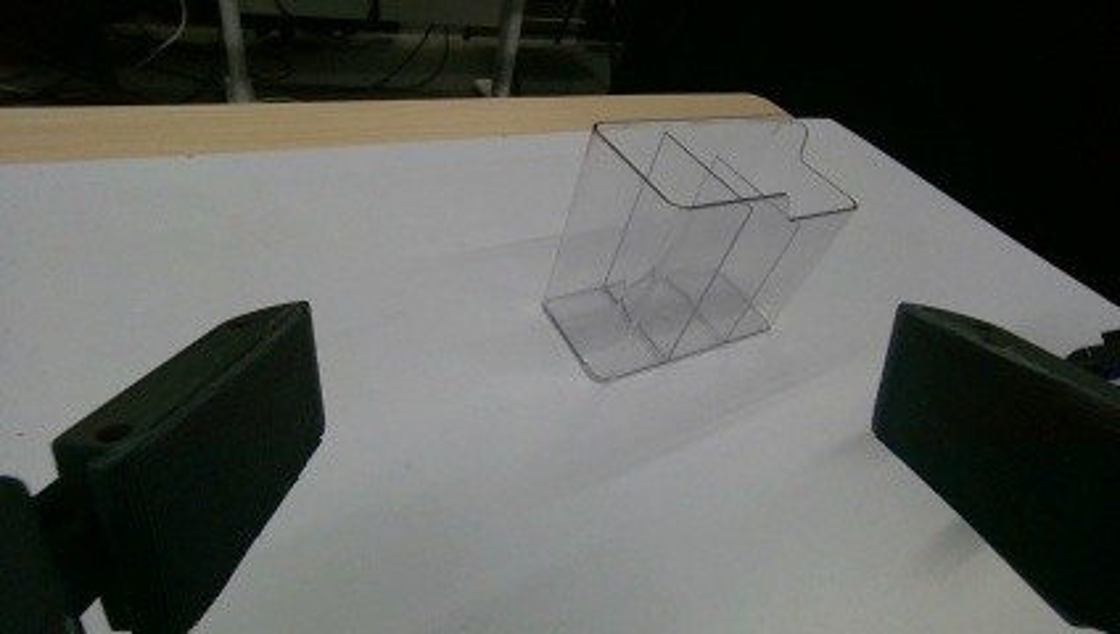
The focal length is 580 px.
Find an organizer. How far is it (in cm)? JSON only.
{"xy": [706, 215], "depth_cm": 21.3}
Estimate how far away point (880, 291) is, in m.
0.39
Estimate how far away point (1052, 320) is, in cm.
41.5
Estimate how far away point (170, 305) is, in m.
0.25
